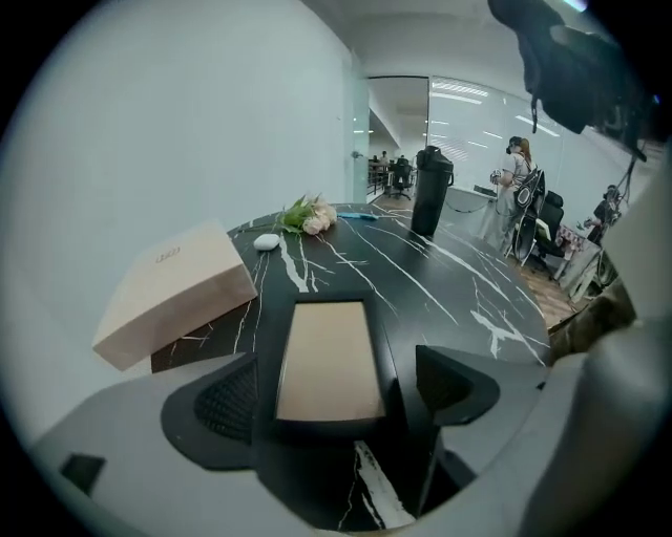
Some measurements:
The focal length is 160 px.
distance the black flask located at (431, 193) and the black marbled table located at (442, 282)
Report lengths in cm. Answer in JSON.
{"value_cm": 23.0}
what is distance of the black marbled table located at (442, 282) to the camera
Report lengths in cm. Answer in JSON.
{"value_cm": 22.6}
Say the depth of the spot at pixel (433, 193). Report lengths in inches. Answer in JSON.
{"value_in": 12.6}
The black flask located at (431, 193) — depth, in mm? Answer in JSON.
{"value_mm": 322}
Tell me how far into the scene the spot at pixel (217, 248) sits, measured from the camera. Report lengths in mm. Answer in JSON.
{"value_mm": 204}
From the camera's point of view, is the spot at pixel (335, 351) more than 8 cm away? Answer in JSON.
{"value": true}
